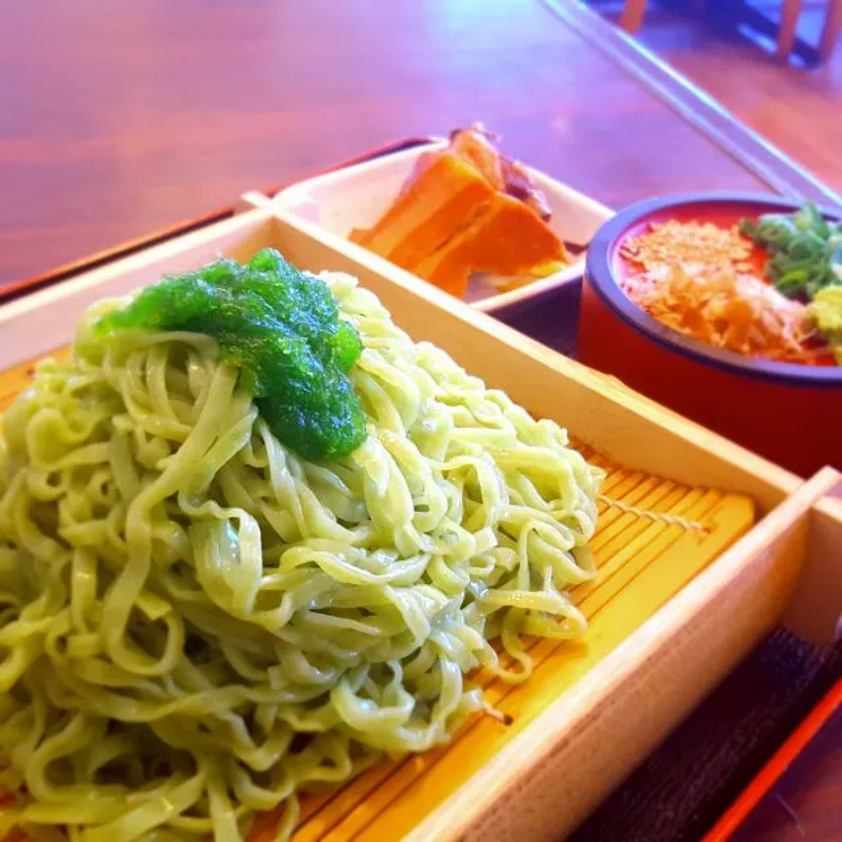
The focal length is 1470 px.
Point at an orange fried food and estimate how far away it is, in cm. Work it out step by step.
Position in the image: (467, 219)
Opposite edges: (354, 232), (554, 232)
Apparent size = 554 - 354 = 200 px
Physical size ~ 8.0 cm
Depth = focal length * physical size / apparent size = 1470 * 8.0 / 200 = 58.8 cm
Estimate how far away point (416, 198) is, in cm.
59.4
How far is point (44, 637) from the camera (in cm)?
39.4
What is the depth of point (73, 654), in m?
0.389
